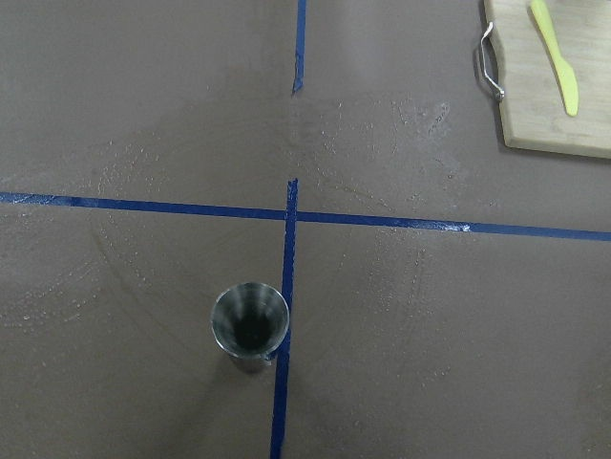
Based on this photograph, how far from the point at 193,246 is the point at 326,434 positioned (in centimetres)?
20.0

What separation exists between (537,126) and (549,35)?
0.136 meters

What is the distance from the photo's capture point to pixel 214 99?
0.478m

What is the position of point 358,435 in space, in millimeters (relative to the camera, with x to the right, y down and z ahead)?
(42, 165, 359)

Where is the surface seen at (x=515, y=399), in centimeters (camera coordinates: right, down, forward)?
(17.9, 14.3, 38.1)

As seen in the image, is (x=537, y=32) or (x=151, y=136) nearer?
(x=151, y=136)

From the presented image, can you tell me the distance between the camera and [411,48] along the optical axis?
1.742ft

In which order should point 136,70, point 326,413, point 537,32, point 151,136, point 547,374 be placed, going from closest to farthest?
point 326,413
point 547,374
point 151,136
point 136,70
point 537,32

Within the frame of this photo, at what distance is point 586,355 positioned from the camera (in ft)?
1.315

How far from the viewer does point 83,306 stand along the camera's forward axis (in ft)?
1.252

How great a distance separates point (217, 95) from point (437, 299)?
0.311m

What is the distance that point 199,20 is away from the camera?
0.521 metres

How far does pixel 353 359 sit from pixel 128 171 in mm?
279

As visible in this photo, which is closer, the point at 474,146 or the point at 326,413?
the point at 326,413

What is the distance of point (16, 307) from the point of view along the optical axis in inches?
14.82

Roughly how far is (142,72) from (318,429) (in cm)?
40.3

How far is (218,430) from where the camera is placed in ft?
1.154

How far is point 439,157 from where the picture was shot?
473 millimetres

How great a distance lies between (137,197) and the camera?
42.6 centimetres

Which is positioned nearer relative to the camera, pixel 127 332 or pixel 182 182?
pixel 127 332

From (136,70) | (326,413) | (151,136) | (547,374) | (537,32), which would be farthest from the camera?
(537,32)

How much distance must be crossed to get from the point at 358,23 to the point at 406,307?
1.150 ft

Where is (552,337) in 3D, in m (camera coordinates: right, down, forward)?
(0.225, 0.096, 0.405)
